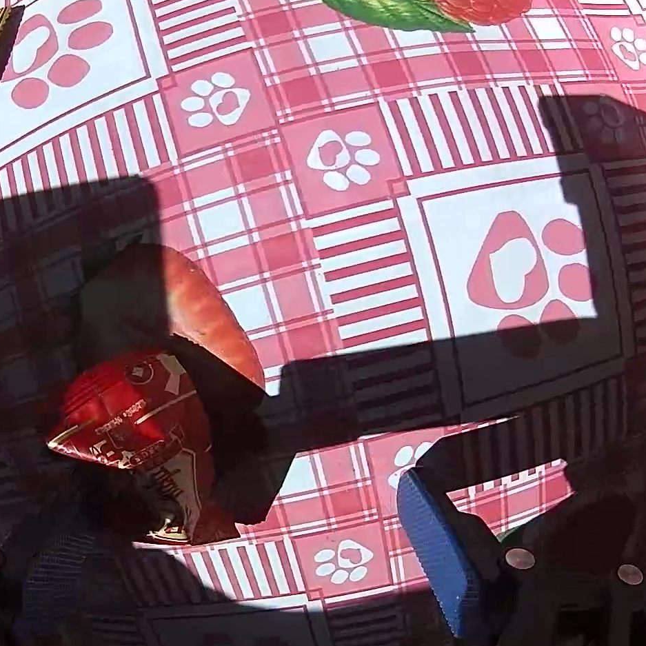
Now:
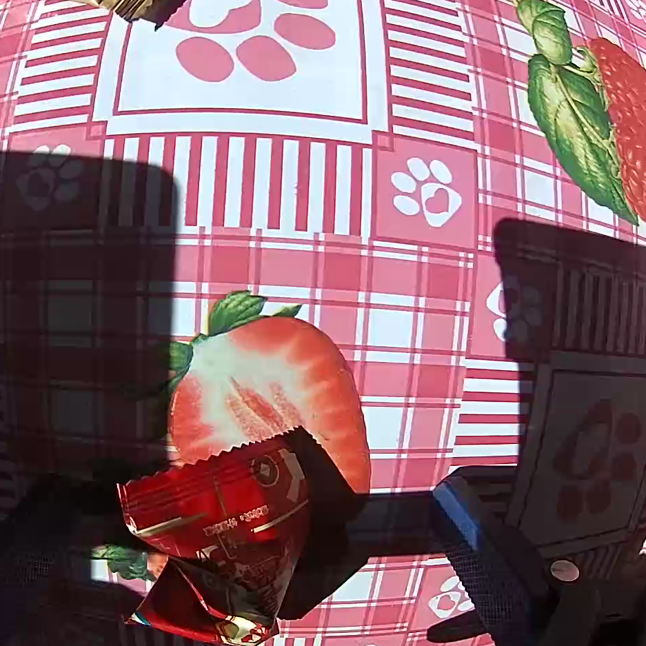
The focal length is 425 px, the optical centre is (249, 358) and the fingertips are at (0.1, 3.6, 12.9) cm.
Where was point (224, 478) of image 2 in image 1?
[103, 385]
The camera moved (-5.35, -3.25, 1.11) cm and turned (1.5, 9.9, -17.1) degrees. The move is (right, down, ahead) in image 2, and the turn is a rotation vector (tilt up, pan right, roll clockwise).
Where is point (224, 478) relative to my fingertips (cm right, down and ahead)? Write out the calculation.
In image 1: (103, 385)
Lens distortion: small
Without the rotation = (103, 385) rotated by (-1.5, -9.9, 17.1) degrees = (12, 339)
Parallax in x = 12 - 224 = -212 px
Pixels from centre = 12 - 249 = -237 px
Depth = (focal length * move right - pixels from centre * move ahead) / parallax = (425 * (-5.35) - (-237) * 1.11) / (-212) = (-2273.75 - (-263.07)) / (-212) = -2010.68 / (-212) = 9.5 cm
Right of the camera = (x - centre x) * depth / focal length = (224 - 249) * 9.5 / 425 = -0.6 cm
Down from the camera = (y - centre y) * depth / focal length = (478 - 358) * 9.5 / 425 = 2.7 cm
Offset = (right, down, depth) - fingertips = (-0.6, 2.7, 9.5) - (0.1, 3.6, 12.9) = (-0.7, -0.9, -3.4) cm
Would the fingertips close on that exact spot? maybe
